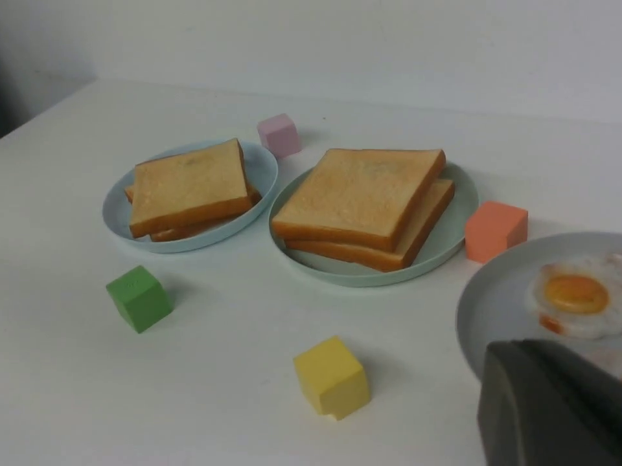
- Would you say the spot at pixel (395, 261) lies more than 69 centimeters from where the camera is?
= Nope
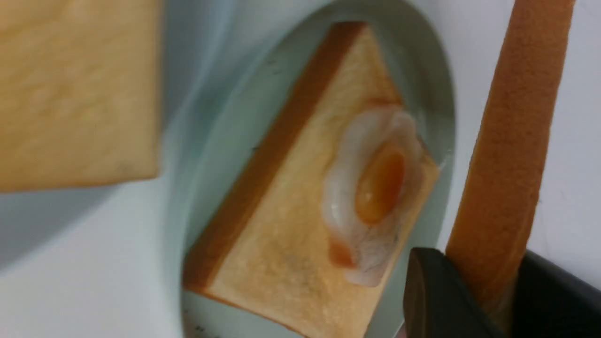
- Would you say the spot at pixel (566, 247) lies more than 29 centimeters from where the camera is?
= Yep
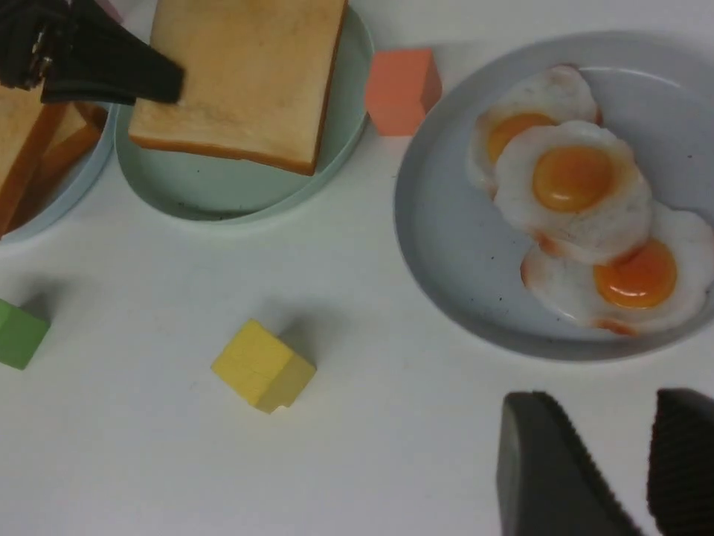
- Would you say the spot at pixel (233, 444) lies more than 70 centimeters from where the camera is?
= Nope
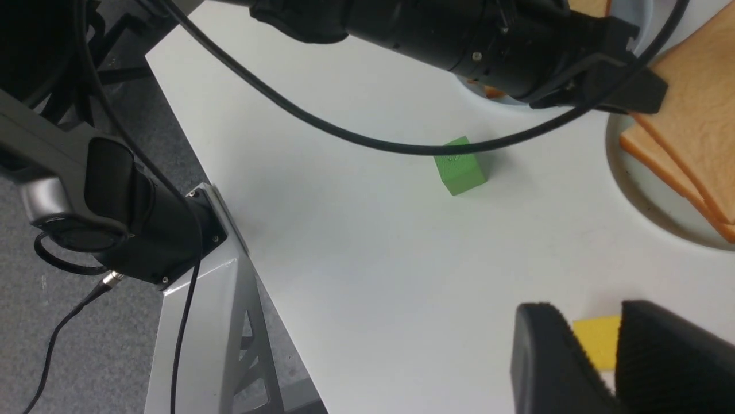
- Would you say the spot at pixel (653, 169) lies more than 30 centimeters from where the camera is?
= Yep
